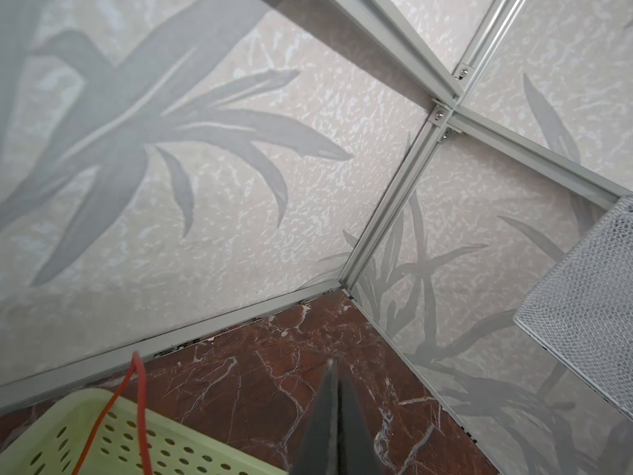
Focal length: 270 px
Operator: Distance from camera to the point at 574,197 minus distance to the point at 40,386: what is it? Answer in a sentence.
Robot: Taking the point at 40,386 as the reference, the point at 574,197 is farther away by 79 mm.
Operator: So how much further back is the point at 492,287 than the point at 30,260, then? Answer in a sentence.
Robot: The additional distance from the camera to the point at 492,287, beyond the point at 30,260, is 204 mm.
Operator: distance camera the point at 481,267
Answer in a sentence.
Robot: Relative to the camera, the point at 481,267 sits at a depth of 446 mm.
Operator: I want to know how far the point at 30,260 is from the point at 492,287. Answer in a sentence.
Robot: The real-world distance between the point at 30,260 and the point at 492,287 is approximately 562 mm.
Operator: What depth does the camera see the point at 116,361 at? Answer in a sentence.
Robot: From the lens, the point at 116,361 is about 316 mm away.
